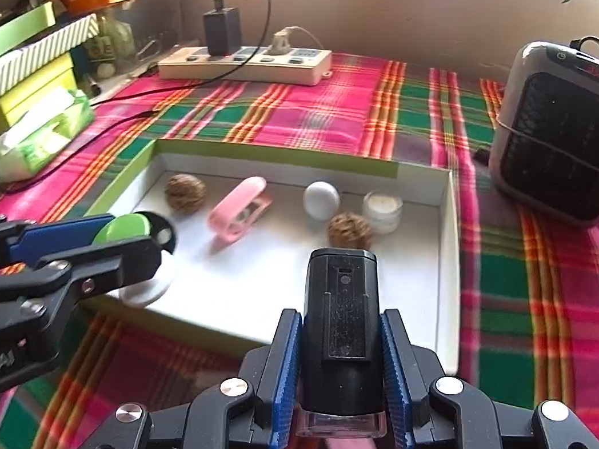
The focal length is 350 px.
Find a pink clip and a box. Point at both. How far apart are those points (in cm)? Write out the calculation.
Pink clip: at (242, 207), depth ≈ 22.4 cm
Box: at (226, 297), depth ≈ 20.3 cm
Difference across the image ≈ 5.6 cm
Depth difference = 22.4 - 20.3 = 2.1 cm
Distance = √(difference across the image² + depth difference²) = √(5.6² + 2.1²) = 6.0 cm
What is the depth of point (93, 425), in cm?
14.0
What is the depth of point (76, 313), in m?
0.188
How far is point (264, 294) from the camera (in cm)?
20.6
